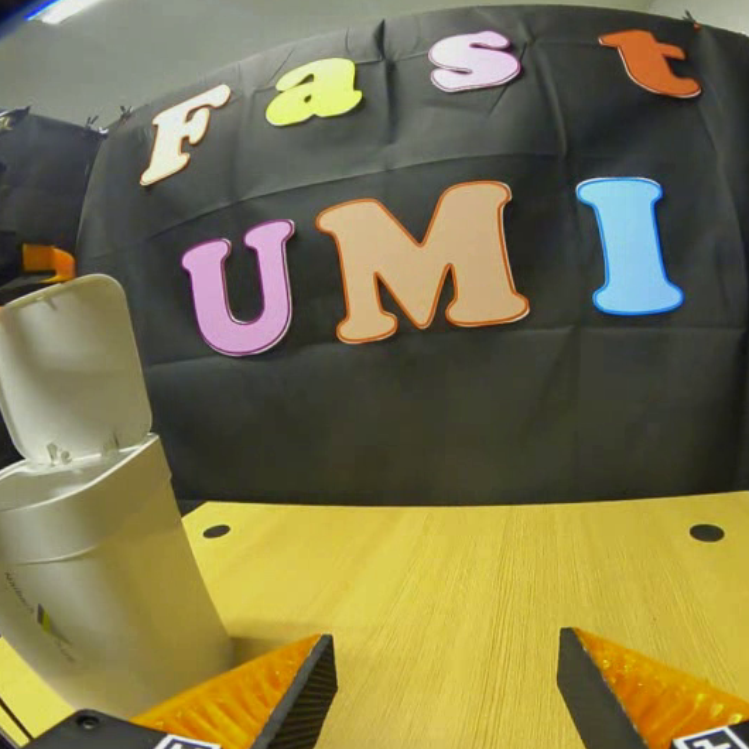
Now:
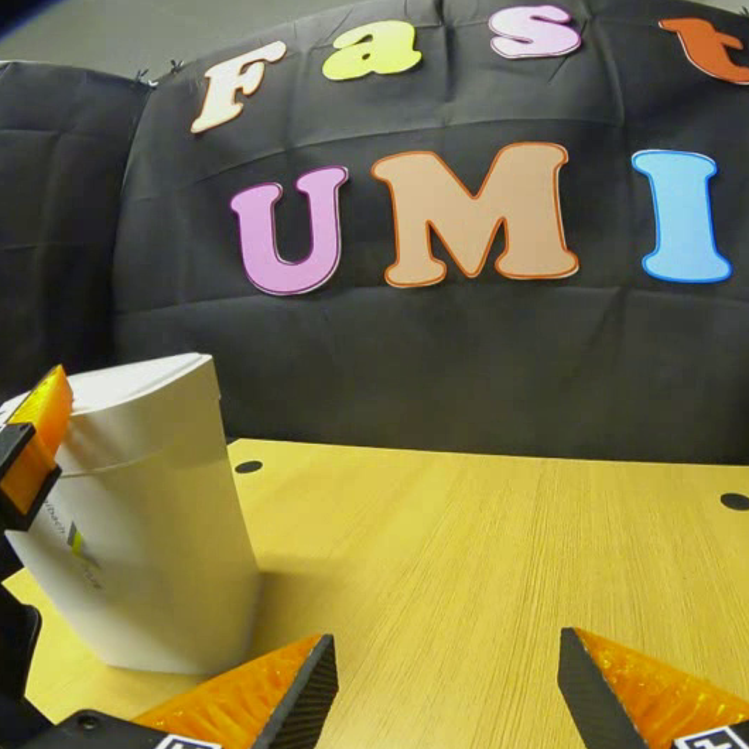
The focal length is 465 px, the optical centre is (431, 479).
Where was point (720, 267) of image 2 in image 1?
[671, 295]
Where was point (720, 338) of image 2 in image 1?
[676, 368]
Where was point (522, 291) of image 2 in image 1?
[475, 338]
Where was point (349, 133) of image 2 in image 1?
[294, 183]
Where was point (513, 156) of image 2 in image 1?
[456, 198]
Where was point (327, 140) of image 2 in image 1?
[272, 191]
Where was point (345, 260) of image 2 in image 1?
[297, 317]
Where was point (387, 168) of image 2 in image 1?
[332, 219]
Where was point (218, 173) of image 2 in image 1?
[168, 228]
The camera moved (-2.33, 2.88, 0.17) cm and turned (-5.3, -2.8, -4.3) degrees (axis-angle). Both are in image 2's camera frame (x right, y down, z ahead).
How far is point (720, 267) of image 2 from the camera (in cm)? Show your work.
Same point in image 1: (671, 295)
Lens distortion: too large to triangulate
Estimated depth ≈ 59.7 cm
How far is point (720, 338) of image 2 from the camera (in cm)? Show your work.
Same point in image 1: (676, 368)
Lens distortion: too large to triangulate
Estimated depth ≈ 64.7 cm
